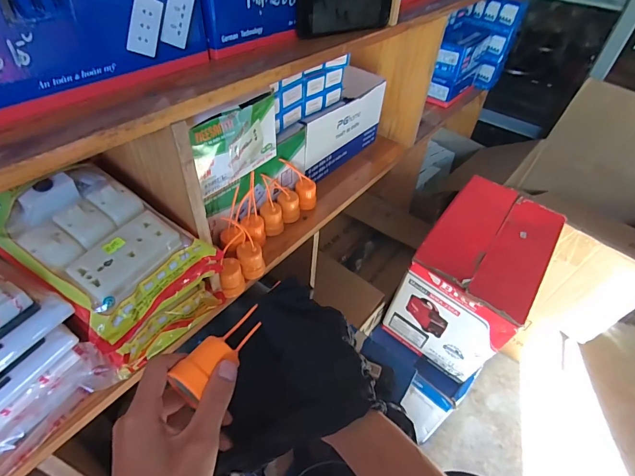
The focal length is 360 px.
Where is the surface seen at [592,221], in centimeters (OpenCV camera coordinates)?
(87.0, -5.3, 113.8)

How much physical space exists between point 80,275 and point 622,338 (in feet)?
5.56

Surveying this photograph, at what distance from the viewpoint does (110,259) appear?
362mm

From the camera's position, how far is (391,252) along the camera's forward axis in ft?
3.40

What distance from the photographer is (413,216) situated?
3.704 feet

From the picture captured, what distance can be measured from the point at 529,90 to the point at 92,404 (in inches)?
61.16

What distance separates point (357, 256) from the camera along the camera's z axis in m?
1.09

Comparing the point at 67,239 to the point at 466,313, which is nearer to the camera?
the point at 67,239

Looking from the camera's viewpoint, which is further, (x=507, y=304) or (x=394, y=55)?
(x=394, y=55)

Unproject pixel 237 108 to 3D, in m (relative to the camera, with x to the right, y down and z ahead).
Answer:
(-0.095, -0.154, 0.428)

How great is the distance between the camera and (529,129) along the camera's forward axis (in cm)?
130.1

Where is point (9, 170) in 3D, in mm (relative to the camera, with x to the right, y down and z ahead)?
(-209, -46, 245)

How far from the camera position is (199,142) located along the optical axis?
0.40 meters

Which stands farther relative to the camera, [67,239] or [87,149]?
[67,239]

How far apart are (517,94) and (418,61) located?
32.70 inches

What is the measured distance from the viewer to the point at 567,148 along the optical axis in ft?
3.75

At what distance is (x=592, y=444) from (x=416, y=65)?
3.970 ft

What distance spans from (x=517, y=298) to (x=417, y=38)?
55.2 centimetres

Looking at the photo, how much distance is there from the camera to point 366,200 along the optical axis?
111.9 centimetres

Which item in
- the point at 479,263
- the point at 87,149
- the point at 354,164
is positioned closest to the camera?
the point at 87,149

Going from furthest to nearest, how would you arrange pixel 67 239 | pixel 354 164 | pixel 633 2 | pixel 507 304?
1. pixel 633 2
2. pixel 354 164
3. pixel 507 304
4. pixel 67 239

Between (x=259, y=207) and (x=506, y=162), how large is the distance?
41.54 inches

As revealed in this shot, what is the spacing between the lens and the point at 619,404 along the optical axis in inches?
45.55
